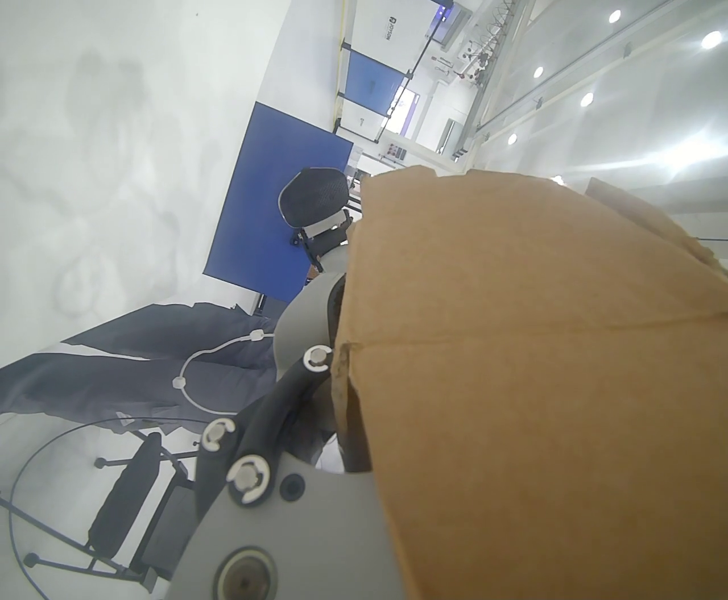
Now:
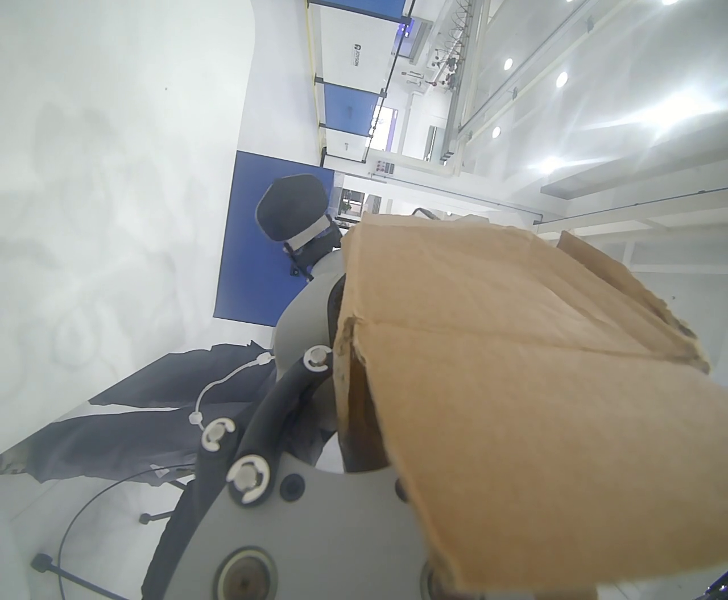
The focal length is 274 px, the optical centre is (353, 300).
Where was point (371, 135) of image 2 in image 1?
[388, 116]
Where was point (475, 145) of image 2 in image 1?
[489, 148]
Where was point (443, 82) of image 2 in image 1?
[471, 76]
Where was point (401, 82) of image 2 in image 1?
[429, 67]
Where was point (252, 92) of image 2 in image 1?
[275, 45]
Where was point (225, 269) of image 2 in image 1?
[222, 227]
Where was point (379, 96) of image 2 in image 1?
[404, 77]
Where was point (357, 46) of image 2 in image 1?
[392, 19]
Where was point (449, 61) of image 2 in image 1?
[480, 56]
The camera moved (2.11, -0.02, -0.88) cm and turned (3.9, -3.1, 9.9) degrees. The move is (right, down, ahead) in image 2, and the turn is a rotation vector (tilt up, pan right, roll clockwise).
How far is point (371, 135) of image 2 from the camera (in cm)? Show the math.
Match in image 1: (388, 116)
Lens distortion: small
With the camera's turn undone = (388, 116) rotated by (-3.9, 3.1, -9.9) degrees = (372, 137)
Parallax in y = 137 - 135 = 2 px, too small to triangulate
Depth by eye ~ 511.5 cm
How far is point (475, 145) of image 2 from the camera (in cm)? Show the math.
Match in image 1: (489, 148)
Lens distortion: small
With the camera's turn undone = (489, 148) rotated by (-3.9, 3.1, -9.9) degrees = (476, 146)
Parallax in x = 476 - 475 = 1 px, too small to triangulate
Depth by eye ~ 607.6 cm
